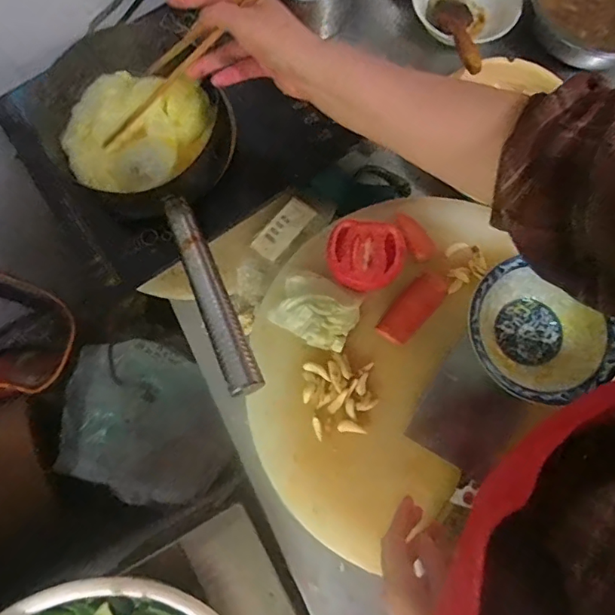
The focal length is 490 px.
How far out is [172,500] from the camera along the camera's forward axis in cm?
89.1

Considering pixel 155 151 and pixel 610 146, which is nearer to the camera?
pixel 610 146

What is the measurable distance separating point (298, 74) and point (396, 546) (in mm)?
386

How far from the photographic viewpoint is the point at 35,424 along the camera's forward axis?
101.9 cm

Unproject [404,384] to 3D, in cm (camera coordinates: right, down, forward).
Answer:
(10.5, 8.3, 53.7)

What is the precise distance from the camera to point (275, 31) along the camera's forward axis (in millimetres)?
363

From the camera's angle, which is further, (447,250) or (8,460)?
(8,460)

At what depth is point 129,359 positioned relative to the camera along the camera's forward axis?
1035 mm

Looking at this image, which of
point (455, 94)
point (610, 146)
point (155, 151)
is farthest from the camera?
point (155, 151)

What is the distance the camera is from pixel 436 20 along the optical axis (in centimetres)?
62.5

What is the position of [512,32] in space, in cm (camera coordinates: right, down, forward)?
(26.4, -35.5, 62.1)

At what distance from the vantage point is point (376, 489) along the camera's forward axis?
1.685 feet

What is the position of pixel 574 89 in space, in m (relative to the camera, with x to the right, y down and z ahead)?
(0.153, -0.125, 0.278)

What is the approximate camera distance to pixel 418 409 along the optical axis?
53.3 cm

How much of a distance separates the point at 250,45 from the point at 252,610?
572 mm

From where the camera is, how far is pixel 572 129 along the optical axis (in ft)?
0.891

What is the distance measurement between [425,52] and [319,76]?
398mm

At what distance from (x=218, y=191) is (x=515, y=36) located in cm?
43.7

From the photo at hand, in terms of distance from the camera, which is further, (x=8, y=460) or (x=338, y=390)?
(x=8, y=460)

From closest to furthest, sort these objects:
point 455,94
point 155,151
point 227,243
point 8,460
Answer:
point 455,94 → point 155,151 → point 227,243 → point 8,460

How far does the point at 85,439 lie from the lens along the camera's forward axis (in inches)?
40.25

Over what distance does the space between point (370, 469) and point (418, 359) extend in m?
0.127

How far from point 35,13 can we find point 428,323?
23.23 inches
